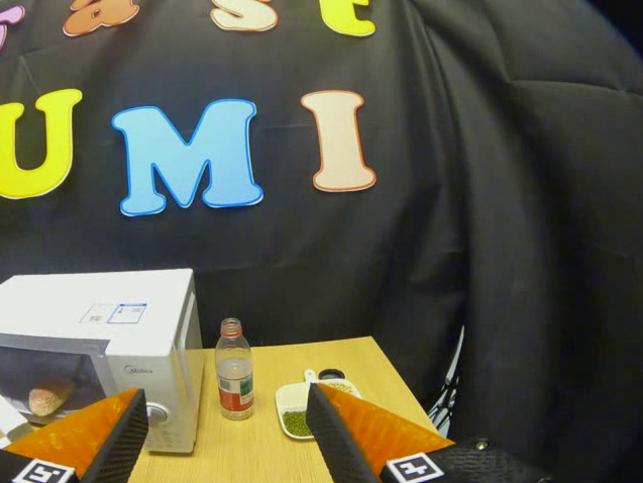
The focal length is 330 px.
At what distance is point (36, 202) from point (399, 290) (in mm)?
988

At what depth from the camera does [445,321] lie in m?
0.873

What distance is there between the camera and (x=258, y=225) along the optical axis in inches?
29.87

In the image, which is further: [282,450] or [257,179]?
[257,179]

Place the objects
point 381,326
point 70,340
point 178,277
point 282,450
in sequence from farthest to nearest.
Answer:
point 381,326, point 178,277, point 282,450, point 70,340

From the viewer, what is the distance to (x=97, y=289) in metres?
0.437

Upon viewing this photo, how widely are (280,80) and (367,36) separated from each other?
1.138 feet

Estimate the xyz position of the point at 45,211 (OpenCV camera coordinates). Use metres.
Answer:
(-0.661, -0.098, 0.579)

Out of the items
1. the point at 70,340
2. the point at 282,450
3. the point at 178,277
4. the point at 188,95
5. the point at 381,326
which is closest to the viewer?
the point at 70,340

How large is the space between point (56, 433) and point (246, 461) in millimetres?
426

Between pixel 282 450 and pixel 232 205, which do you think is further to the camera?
pixel 232 205

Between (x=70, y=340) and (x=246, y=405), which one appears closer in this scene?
(x=70, y=340)

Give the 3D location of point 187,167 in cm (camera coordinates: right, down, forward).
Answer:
(-30.2, -20.2, 68.9)

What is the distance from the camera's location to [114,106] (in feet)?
1.987

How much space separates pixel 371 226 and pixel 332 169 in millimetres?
190

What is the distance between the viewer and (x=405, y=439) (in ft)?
0.303

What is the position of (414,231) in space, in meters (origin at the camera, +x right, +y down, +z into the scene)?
(0.252, -0.031, 0.849)

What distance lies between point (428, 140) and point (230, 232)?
1.985 feet

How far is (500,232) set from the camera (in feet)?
2.415

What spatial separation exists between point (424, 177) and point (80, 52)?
0.993m

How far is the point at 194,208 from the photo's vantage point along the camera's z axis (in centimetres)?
70.8

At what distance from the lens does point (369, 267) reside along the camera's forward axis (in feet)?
2.763

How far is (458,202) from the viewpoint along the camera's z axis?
82.5 centimetres
